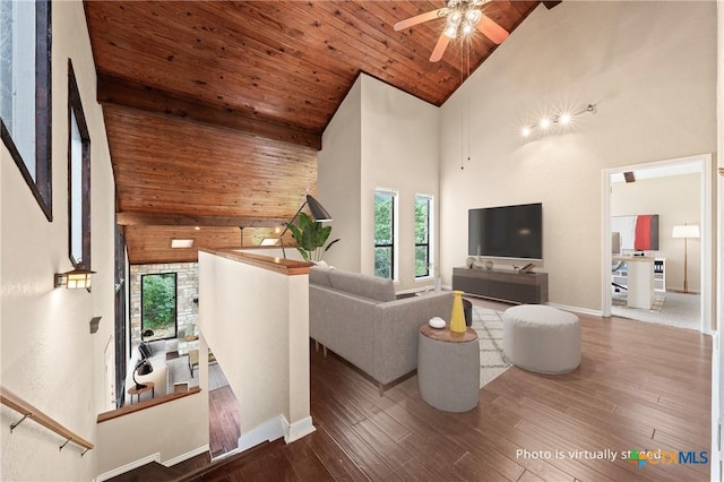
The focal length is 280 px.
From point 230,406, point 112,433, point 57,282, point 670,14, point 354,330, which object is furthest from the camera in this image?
point 230,406

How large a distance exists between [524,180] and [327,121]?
4.04 meters

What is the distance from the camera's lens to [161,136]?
4.43 m

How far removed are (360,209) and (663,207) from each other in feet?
23.5

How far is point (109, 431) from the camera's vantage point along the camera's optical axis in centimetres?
308

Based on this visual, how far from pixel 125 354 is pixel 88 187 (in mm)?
5737

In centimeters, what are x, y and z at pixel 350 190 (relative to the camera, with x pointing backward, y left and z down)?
(-535, 23, -97)

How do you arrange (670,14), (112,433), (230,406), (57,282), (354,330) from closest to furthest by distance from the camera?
(57,282), (354,330), (112,433), (670,14), (230,406)

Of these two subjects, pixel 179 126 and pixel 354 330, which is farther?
pixel 179 126

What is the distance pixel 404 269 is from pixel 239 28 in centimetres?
480

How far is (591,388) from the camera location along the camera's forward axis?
90.5 inches

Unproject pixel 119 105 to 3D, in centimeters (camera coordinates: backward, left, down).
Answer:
(-379, 332, -185)

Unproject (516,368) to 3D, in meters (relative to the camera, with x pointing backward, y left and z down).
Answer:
(-2.69, -1.50, 1.24)

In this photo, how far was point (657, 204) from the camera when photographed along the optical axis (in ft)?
21.4

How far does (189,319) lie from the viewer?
329 inches

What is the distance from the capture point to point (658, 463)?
157cm

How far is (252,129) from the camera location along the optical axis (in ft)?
15.7

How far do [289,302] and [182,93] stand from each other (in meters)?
4.16

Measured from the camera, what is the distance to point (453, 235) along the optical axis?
641cm

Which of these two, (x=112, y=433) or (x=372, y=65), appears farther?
(x=372, y=65)

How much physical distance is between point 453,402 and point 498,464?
1.62 ft

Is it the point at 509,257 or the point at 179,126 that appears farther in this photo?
the point at 509,257

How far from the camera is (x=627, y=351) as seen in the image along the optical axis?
3.02 meters
